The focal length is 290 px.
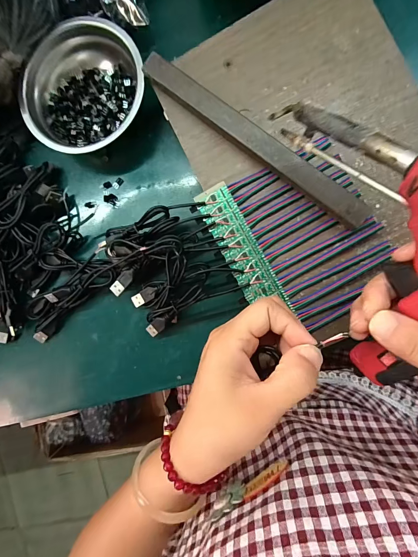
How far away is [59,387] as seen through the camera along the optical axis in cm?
32.8

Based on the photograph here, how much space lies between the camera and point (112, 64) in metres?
0.300

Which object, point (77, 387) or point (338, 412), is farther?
point (77, 387)

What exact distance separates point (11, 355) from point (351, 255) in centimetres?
37.4

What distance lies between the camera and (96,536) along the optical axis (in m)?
0.252

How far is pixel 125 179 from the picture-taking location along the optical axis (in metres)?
0.319

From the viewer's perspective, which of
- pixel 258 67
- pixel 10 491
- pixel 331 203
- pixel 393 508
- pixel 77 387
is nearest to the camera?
pixel 393 508

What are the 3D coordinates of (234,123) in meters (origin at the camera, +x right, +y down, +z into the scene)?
(0.022, -0.134, 0.253)

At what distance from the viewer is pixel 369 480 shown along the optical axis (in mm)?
186

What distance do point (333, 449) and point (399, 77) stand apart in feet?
1.000

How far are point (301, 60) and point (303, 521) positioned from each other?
351 millimetres

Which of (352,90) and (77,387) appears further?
(77,387)

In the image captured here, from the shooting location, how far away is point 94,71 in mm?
320

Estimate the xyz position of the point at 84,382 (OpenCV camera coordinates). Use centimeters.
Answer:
(-13.7, 11.4, 32.3)

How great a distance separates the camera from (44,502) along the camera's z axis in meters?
1.117

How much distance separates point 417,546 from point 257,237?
22.0 centimetres

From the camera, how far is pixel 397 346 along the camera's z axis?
0.168m

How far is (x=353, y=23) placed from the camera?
254 millimetres

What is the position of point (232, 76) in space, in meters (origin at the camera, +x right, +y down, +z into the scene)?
(0.021, -0.186, 0.269)

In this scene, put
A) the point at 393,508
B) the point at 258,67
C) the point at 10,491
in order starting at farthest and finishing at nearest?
the point at 10,491, the point at 258,67, the point at 393,508

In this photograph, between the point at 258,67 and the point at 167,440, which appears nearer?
the point at 167,440

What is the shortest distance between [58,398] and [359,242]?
0.349 m

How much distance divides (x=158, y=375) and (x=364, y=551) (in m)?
0.212
